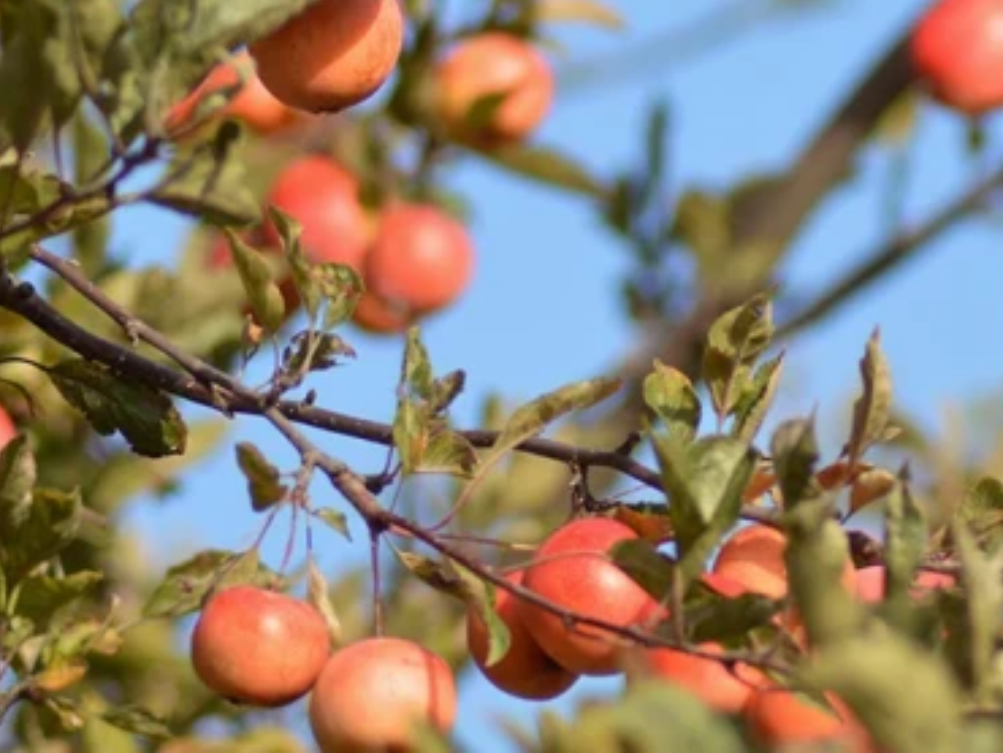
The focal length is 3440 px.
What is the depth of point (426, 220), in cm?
135.8
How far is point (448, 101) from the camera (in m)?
1.342
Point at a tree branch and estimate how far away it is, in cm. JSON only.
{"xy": [223, 385], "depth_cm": 82.2}
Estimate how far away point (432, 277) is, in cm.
134.7
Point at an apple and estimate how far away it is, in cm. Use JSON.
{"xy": [258, 646], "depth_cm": 83.4}
